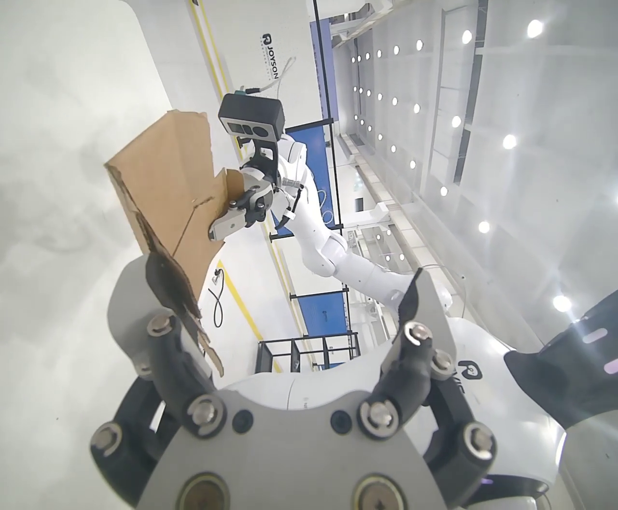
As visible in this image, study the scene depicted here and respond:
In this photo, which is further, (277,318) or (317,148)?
(277,318)

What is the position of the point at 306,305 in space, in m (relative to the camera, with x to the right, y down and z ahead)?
(0.226, 0.917, 4.540)

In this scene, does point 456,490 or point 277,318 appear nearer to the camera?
point 456,490

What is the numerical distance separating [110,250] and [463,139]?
19.427 feet

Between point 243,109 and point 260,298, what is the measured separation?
2714 millimetres

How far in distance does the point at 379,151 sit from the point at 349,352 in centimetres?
619.2

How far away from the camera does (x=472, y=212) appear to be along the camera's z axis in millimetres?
4483

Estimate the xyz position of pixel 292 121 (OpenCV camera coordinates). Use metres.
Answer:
(-0.035, -1.642, 2.727)

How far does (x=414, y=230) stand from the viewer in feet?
19.573

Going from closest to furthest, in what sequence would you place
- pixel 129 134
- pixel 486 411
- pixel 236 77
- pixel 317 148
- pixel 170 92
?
pixel 486 411
pixel 129 134
pixel 170 92
pixel 236 77
pixel 317 148

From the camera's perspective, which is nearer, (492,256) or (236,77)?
(236,77)

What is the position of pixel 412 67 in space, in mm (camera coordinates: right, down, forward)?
(2683, -4382, 4998)

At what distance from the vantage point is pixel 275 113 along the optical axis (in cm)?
23.6

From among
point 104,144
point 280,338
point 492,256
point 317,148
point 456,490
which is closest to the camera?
point 456,490

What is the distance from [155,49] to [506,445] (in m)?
2.347

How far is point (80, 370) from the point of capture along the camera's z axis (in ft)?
0.869

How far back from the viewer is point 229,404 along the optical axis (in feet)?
0.200

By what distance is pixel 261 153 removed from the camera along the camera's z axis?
1.089 feet

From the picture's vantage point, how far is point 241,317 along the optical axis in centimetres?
221.9

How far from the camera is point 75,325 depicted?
0.268m

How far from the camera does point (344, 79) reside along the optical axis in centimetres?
665.3

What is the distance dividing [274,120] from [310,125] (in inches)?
113.01

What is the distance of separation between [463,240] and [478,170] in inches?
56.33
